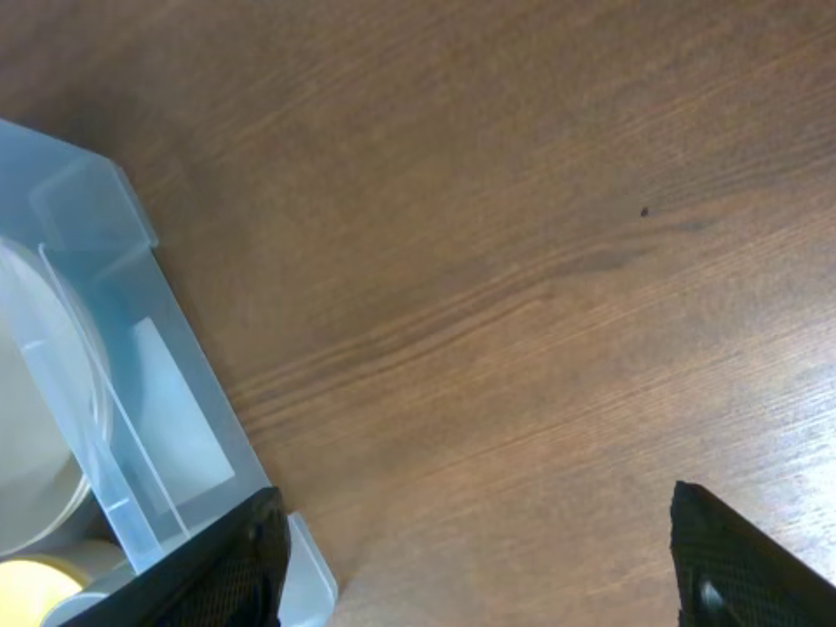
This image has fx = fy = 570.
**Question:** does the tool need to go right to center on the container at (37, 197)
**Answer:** No.

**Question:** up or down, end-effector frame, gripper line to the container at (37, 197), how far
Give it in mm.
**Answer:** In tool coordinates, the vertical delta from the gripper's pointing axis to the container at (37, 197) is 3 mm up.

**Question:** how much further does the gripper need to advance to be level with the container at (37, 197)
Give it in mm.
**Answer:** In the pointing direction, the distance still to close between the jaws and the container at (37, 197) is 223 mm.

